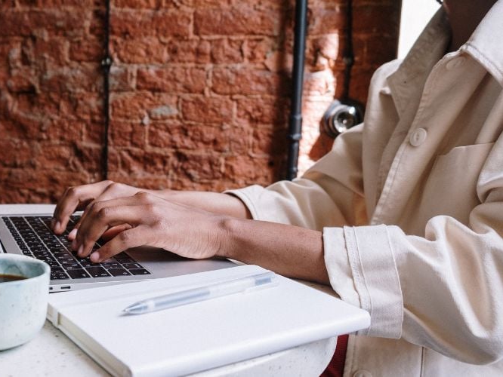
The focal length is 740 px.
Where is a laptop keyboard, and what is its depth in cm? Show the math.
Pixel: (61, 251)
Edges: (2, 219), (149, 274)
Size in pixels = √((149 - 2)² + (274 - 219)²) = 157 px
Actual size ≈ 15.9 cm
Depth = focal length · actual size / size in pixels = 740 · 15.9 / 157 = 74.9 cm
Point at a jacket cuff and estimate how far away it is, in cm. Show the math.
Pixel: (366, 275)
Edges: (344, 227), (396, 338)
Size in pixels = √((396 - 344)² + (338 - 227)²) = 123 px
Actual size ≈ 11.6 cm
Depth = focal length · actual size / size in pixels = 740 · 11.6 / 123 = 69.8 cm
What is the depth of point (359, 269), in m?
0.694
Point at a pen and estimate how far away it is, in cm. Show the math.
Pixel: (199, 293)
Edges: (124, 311), (276, 275)
Size in pixels = √((276 - 124)² + (311 - 275)²) = 156 px
Actual size ≈ 12.9 cm
Depth = focal length · actual size / size in pixels = 740 · 12.9 / 156 = 61.2 cm
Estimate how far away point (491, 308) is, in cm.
65.6
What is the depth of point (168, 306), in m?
0.588
